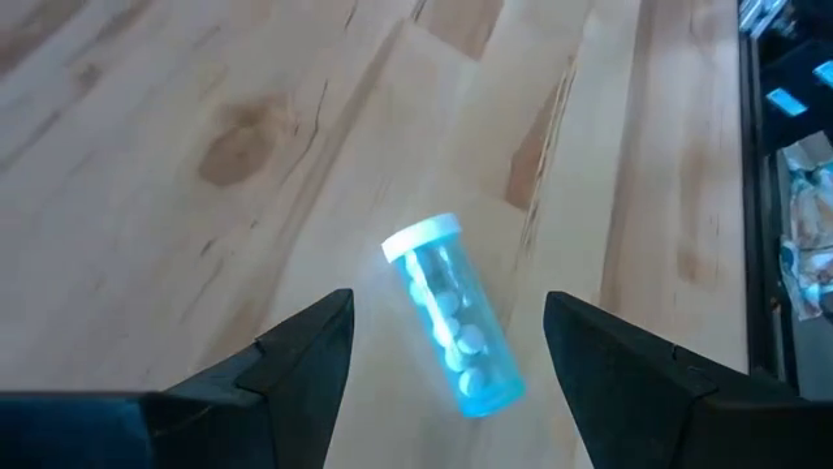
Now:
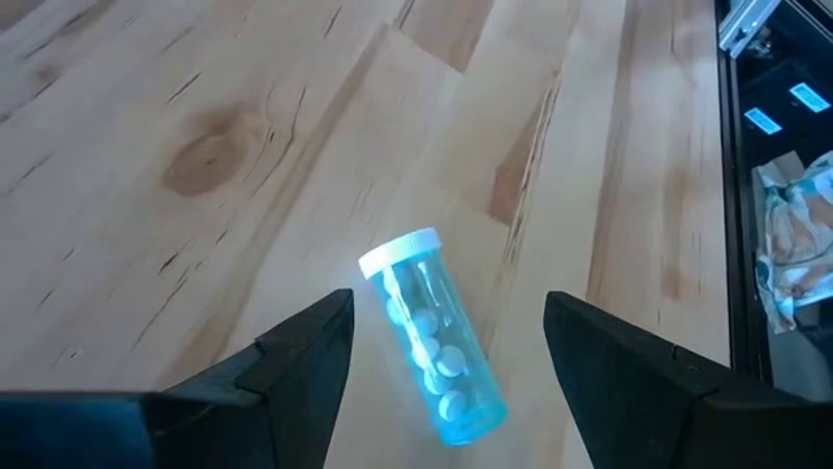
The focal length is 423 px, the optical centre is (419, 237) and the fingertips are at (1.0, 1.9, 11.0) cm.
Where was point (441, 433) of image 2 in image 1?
[462, 406]
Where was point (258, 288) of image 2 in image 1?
[288, 273]
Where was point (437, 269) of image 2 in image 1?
[457, 253]
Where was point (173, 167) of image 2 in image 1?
[207, 159]
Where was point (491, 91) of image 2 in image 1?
[506, 79]
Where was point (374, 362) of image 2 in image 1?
[399, 341]
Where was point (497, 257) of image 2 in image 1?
[515, 241]
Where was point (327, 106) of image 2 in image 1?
[347, 100]
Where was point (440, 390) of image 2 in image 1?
[460, 367]
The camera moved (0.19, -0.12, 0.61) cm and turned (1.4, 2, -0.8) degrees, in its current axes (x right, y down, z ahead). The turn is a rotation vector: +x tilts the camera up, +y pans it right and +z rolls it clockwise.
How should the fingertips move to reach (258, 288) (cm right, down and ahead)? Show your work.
Same point in image 1: (288, 273)
Lens distortion: small
With the camera's turn undone = (288, 273) rotated by (-1.4, -2, 0.8) degrees = (271, 282)
Shift in x = 271 - 258 = 13 px
Pixels from centre = 271 - 419 = -148 px
Depth = (focal length × move right - pixels from centre × move ahead) / shift = (423 × 0.19 - (-148) × 0.61) / 13 = (80.37 - (-90.28)) / 13 = 170.65 / 13 = 13.1 cm
Right of the camera = (x - centre x) × depth / focal length = (258 - 419) × 13.1 / 423 = -5.0 cm
Down from the camera = (y - centre y) × depth / focal length = (288 - 237) × 13.1 / 423 = 1.6 cm
From the fingertips = (right, down, depth) - fingertips = (-5.0, 1.6, 13.1) - (1.0, 1.9, 11.0) = (-6.0, -0.3, 2.1) cm
Between the fingers? no
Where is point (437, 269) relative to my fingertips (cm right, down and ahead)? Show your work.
Same point in image 1: (457, 253)
Lens distortion: small
With the camera's turn undone = (457, 253) rotated by (-1.4, -2, 0.8) degrees = (442, 264)
Shift in x = 442 - 437 = 5 px, too small to triangulate
Estimated depth ≈ 13.5 cm
Right of the camera = (x - centre x) × depth / focal length = (437 - 419) × 13.5 / 423 = 0.6 cm
Down from the camera = (y - centre y) × depth / focal length = (269 - 237) × 13.5 / 423 = 1.0 cm
From the fingertips = (right, down, depth) - fingertips = (0.6, 1.0, 13.5) - (1.0, 1.9, 11.0) = (-0.4, -0.9, 2.5) cm
Between the fingers? no
